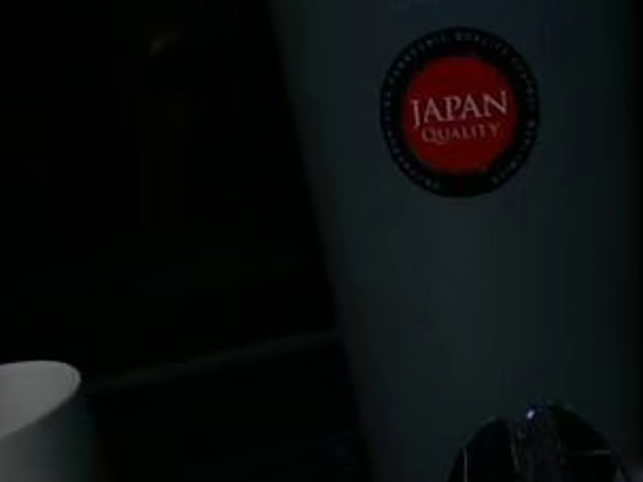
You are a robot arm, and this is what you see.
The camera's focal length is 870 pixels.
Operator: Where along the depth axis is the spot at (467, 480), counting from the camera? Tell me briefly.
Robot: Estimated at 86 millimeters.
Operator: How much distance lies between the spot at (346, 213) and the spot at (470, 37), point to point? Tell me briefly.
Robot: The distance is about 63 millimeters.
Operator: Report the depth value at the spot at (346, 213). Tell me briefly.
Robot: About 261 millimeters from the camera.
